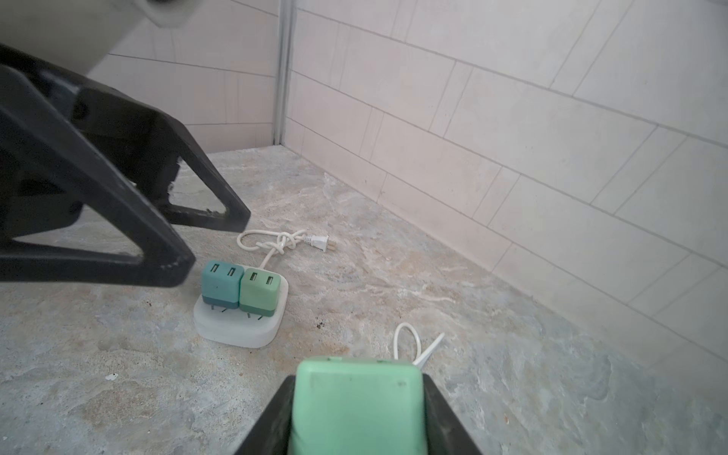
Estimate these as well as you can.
- Any idea how far the green plug at pixel column 261, row 281 is from the light green block at pixel column 357, row 399, in cm? A rough figure will do.
- 23cm.
- What does the green plug at pixel column 261, row 281 measure across, in cm? A rough figure will do.
- 4cm.
- Test: the teal plug block at pixel column 221, row 273 width greater than 6.7cm?
- No.
- Is the teal plug block at pixel column 221, row 273 or the light green block at pixel column 357, row 399 the nearer one?
- The light green block.
- How far into the scene is the green plug at pixel column 261, row 281, counting from the camera, in cm? A rough figure will do.
- 29cm.
